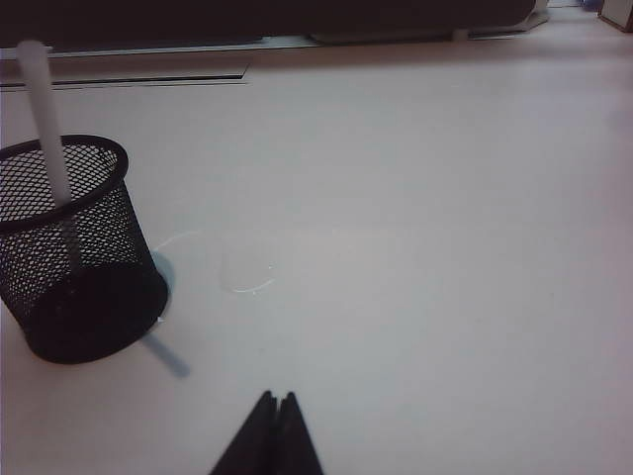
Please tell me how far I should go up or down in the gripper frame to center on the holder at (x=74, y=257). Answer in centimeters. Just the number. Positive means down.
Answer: 5.0
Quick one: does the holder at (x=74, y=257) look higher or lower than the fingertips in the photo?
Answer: Higher.
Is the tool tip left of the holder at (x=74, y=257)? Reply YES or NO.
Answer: NO.
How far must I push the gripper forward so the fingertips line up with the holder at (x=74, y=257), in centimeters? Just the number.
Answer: 12.9
